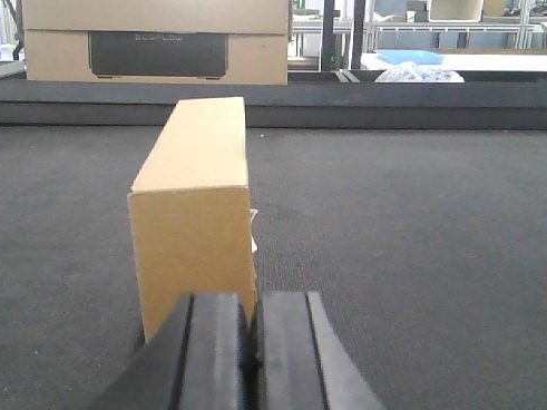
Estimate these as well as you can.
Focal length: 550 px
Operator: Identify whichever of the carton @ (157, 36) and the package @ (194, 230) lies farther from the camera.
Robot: the carton
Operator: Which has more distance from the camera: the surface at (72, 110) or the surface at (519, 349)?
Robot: the surface at (72, 110)
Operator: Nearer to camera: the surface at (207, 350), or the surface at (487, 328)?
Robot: the surface at (207, 350)
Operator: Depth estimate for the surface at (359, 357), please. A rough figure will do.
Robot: about 39 centimetres
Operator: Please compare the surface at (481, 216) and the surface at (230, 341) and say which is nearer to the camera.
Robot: the surface at (230, 341)
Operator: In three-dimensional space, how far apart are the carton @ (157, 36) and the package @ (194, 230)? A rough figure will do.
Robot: about 75 centimetres
